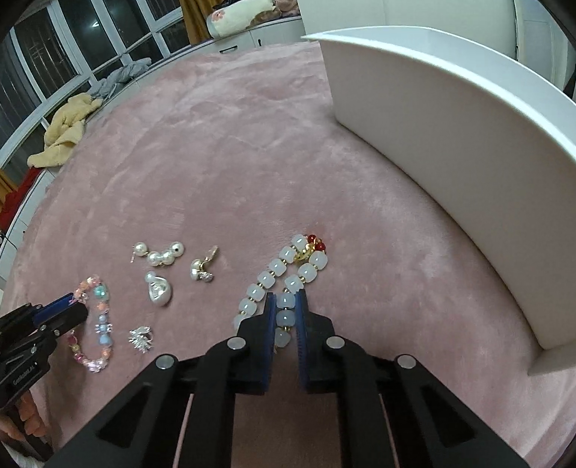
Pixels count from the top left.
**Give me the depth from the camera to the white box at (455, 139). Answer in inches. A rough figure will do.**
about 3 in

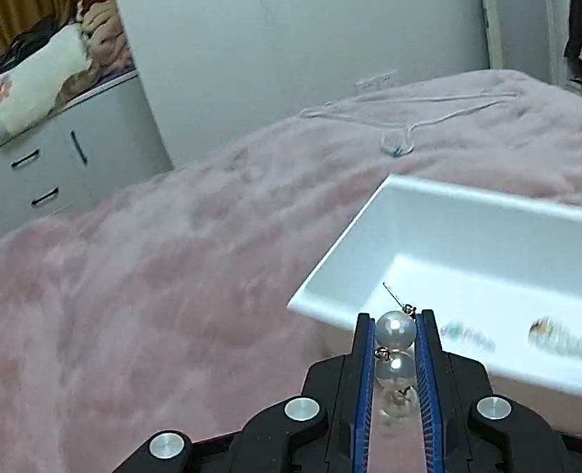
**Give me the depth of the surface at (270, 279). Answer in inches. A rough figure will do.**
about 19 in

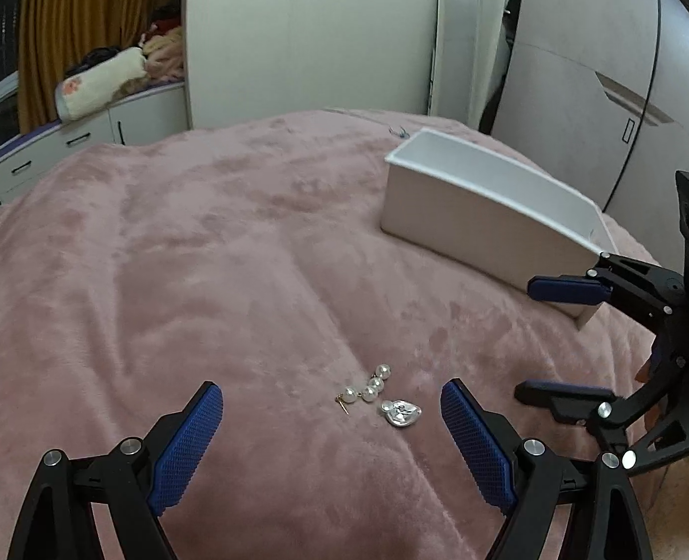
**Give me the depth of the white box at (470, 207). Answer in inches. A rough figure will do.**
about 11 in

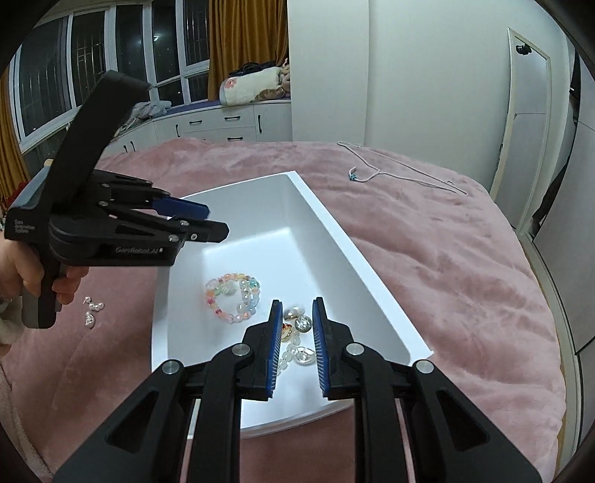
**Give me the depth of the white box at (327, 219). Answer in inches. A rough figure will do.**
about 9 in

